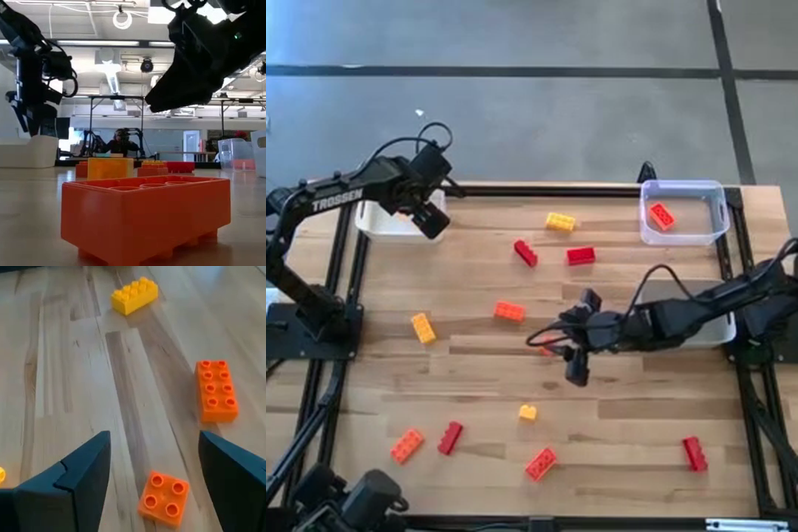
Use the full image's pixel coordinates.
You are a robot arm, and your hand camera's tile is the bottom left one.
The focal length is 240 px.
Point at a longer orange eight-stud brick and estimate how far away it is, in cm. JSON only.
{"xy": [217, 389], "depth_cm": 23.0}
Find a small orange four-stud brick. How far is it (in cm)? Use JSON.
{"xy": [163, 498], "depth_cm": 17.5}
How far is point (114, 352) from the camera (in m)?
0.295
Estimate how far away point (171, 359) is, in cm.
28.4
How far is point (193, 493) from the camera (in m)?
0.194
